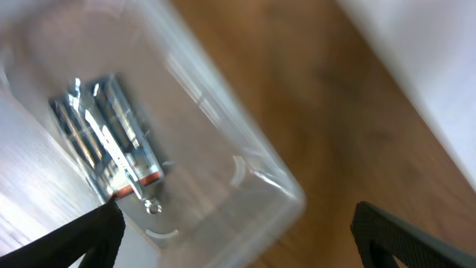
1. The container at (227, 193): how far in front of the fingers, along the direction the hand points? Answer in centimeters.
Roughly 18.1 cm ahead of the tips.
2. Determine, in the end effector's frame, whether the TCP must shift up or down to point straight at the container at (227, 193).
The gripper should go down.
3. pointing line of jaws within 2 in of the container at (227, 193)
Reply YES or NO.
NO
